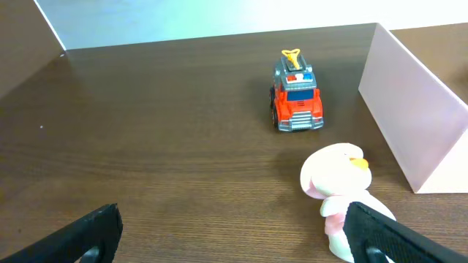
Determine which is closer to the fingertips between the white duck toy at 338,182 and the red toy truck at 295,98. the white duck toy
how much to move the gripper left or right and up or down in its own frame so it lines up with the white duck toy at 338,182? 0.092 m to the right / 0.061 m down
